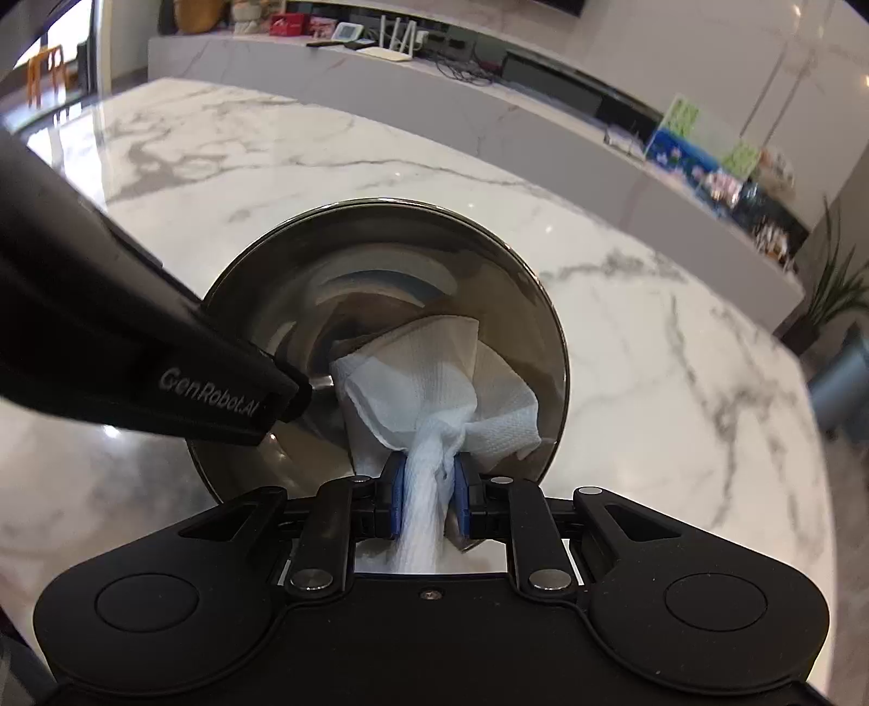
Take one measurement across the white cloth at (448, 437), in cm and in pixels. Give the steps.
True span ~ 6.7 cm
Opposite edges: (354, 469), (537, 409)
Apparent span = sqrt((537 - 354)**2 + (469 - 409)**2) = 193 px
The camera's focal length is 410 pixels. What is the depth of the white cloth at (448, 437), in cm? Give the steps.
Depth = focal length * true span / apparent span = 410 * 6.7 / 193 = 14.2 cm
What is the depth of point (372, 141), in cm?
41.5
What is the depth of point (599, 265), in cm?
36.3
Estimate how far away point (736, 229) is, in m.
1.07
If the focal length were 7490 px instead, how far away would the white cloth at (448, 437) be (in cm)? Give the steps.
Depth = focal length * true span / apparent span = 7490 * 6.7 / 193 = 260.0 cm
